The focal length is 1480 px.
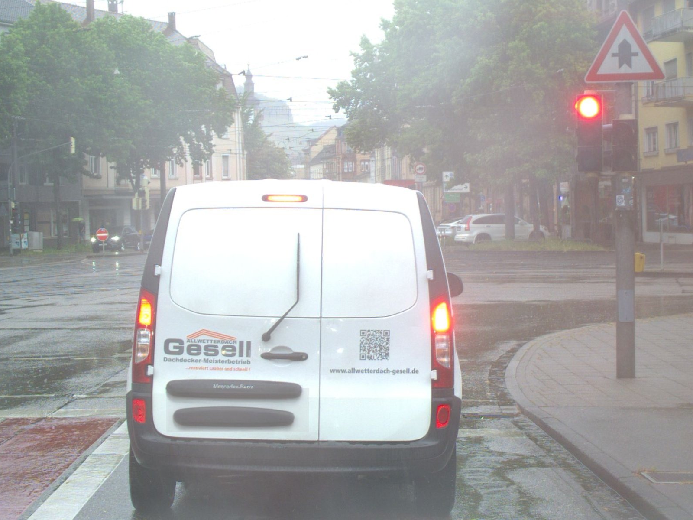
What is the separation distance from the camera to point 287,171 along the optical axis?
747 centimetres

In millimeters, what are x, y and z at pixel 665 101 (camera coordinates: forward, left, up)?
(12386, -2658, 1311)

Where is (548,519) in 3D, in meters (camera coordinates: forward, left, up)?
(7.60, -1.04, -1.32)

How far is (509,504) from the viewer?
293 inches

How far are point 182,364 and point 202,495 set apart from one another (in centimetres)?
66

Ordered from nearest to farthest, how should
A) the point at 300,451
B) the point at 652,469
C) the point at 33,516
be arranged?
1. the point at 300,451
2. the point at 33,516
3. the point at 652,469

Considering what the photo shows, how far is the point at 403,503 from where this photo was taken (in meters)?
7.38

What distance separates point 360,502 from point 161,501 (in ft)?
3.26

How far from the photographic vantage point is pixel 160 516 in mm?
7386

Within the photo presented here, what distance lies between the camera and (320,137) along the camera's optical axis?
24.4 feet

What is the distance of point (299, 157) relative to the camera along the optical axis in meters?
7.47

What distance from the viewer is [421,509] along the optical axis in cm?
737

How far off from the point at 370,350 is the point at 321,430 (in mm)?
470

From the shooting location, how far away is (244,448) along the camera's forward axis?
24.4ft

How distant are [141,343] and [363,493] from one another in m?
1.35

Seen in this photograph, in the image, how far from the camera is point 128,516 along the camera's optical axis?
24.2 ft

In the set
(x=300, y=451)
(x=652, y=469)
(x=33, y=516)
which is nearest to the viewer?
(x=300, y=451)

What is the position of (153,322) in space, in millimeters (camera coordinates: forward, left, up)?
(7576, 988, -317)

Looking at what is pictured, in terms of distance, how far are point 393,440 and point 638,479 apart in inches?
91.0

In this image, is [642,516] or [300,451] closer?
[300,451]

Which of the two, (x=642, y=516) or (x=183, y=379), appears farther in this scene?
(x=642, y=516)

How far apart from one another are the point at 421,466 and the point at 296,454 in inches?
24.5

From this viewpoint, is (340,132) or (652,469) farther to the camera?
(652,469)
